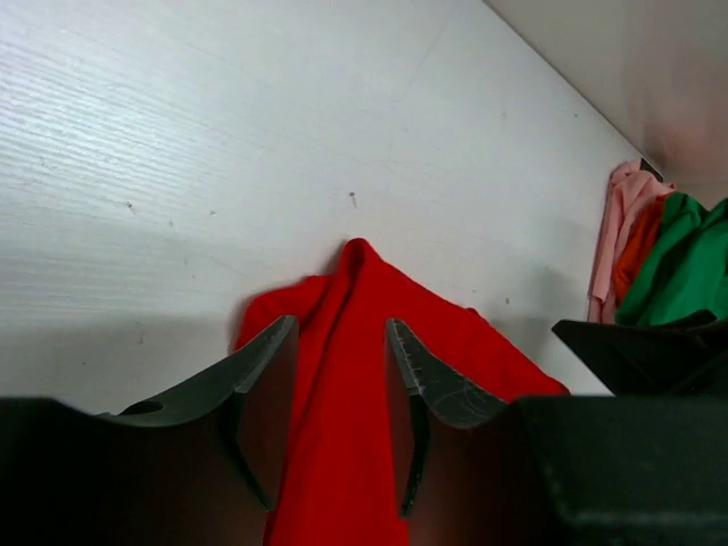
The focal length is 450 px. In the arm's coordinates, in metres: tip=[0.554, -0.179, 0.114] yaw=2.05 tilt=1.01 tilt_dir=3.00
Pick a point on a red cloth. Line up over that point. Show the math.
Red cloth: at (337, 501)
Spot straight below the gripper: (213, 294)
Gap right in the picture ≈ 0.071 m
Gap up in the picture ≈ -0.138 m
Picture right, in the arm's axes = (cos(yaw), sin(yaw)) = (cos(2.05), sin(2.05)) = (-0.461, 0.887)
Picture up, in the arm's axes = (-sin(yaw), cos(yaw)) = (-0.887, -0.461)
Move = gap right * picture right + gap up * picture up = 0.071 * (-0.461, 0.887) + (-0.138) * (-0.887, -0.461) = (0.090, 0.127) m
Goal = tip + move = (0.554, -0.179) + (0.090, 0.127) = (0.644, -0.052) m
Distance to move = sqrt(0.090^2 + 0.127^2) = 0.156 m
Lined up before the move (within 0.02 m)? 0.156 >= 0.02, so no
